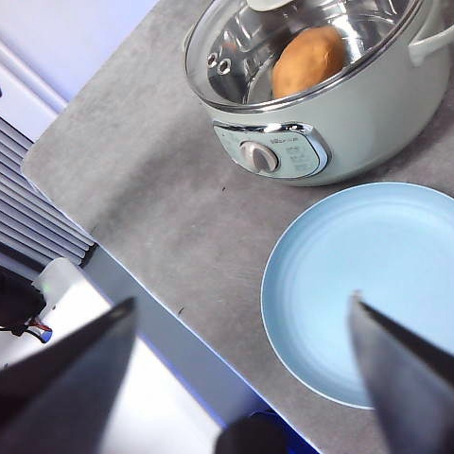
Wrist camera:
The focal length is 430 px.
- hand lateral shift for the plate at [401, 243]: 0.142 metres to the right
- the orange-brown potato at [313, 57] horizontal side vs hand: right
- measured fingertip distance to the lid at [237, 42]: 0.404 metres
- end effector advance needed to reach the orange-brown potato at [313, 57]: 0.332 metres
- the plate at [401, 243] ahead of fingertips along the gripper's axis: 0.236 metres
